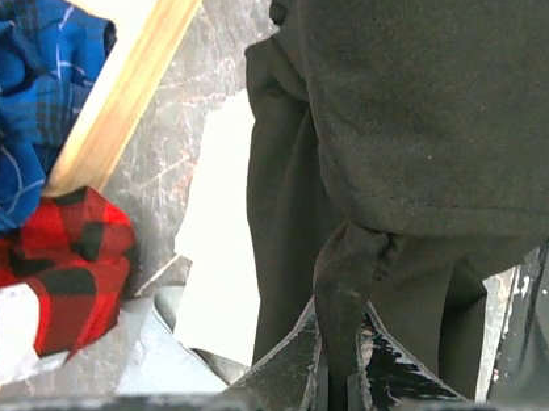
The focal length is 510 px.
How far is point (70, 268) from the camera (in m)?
0.382
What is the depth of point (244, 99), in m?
0.443
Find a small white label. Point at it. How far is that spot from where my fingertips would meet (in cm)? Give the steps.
Where the fingertips would meet: at (340, 294), depth ≈ 14.9 cm
Small white label: at (15, 360), depth ≈ 32.1 cm
Forward = object depth - fingertip depth = 32.1 - 14.9 = 17.2 cm
Right of the fingertips ≈ -20.8 cm
Down from the fingertips ≈ 6.5 cm
Total distance = √(forward² + right² + down²) = √(17.2² + (-20.8)² + 6.5²) = 27.8 cm
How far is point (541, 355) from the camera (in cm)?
39.1
